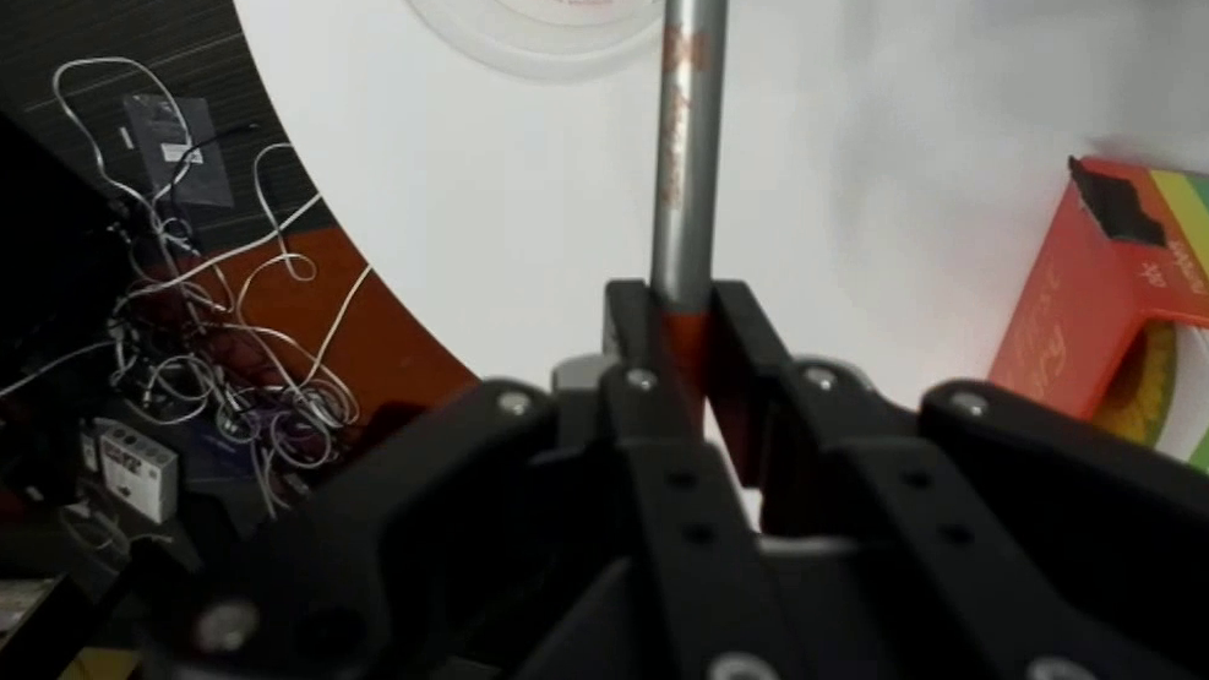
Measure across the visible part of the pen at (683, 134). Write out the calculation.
Real size ~ 1.1 cm
Endpoints: (658, 133), (719, 136)
Size in pixels = sqrt((719 - 658)**2 + (136 - 133)**2) = 61 px
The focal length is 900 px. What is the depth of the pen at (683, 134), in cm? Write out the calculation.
Depth = focal length * real size / size in pixels = 900 * 1.1 / 61 = 16.2 cm
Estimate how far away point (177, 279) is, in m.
1.79
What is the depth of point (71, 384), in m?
2.20
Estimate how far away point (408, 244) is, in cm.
44.8
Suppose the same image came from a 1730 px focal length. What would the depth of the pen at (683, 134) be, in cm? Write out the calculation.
Depth = focal length * real size / size in pixels = 1730 * 1.1 / 61 = 31.2 cm
